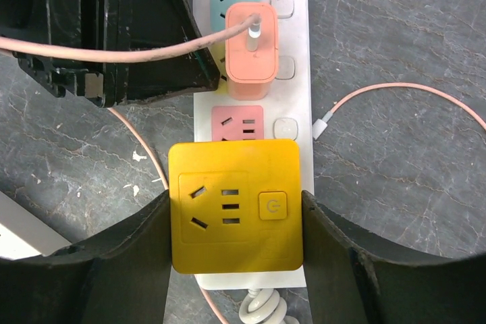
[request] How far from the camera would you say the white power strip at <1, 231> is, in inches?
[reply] 7.2
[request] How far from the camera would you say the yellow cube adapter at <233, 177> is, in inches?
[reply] 5.0
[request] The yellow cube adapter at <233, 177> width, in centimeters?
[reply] 5.7
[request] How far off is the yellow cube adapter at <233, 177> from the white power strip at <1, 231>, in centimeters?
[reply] 16.4
